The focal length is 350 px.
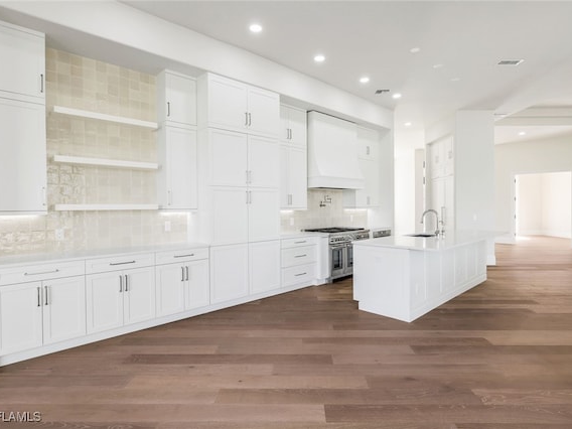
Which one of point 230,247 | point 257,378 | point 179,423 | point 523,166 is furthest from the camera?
point 523,166

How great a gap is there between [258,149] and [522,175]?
488 inches

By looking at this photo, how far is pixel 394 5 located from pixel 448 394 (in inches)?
135

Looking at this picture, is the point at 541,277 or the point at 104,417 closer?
the point at 104,417

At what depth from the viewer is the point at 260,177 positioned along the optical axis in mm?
4736

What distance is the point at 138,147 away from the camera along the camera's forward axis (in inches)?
161

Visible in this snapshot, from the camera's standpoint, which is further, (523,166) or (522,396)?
(523,166)

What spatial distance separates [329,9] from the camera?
3.46 m

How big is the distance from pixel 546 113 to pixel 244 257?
8422 millimetres

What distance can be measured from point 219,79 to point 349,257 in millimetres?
3557

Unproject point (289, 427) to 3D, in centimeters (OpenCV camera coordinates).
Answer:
(2, 124, 201)

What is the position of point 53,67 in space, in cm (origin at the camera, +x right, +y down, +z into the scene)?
(-233, -147, 354)

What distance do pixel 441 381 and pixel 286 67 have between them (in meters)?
4.29

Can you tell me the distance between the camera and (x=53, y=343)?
3.06 metres

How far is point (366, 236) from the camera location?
6.38 meters

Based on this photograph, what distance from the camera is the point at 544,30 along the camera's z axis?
3.84 meters

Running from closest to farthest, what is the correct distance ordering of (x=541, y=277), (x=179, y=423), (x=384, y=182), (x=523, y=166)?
(x=179, y=423) < (x=541, y=277) < (x=384, y=182) < (x=523, y=166)

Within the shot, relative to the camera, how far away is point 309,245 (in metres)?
5.46

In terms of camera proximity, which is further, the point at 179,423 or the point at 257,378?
the point at 257,378

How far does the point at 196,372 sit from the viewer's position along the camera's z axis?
2.70 metres

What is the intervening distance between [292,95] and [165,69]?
5.97 ft

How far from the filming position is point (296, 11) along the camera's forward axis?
3502mm

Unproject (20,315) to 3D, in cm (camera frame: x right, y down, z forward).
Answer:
(-215, 82, 287)
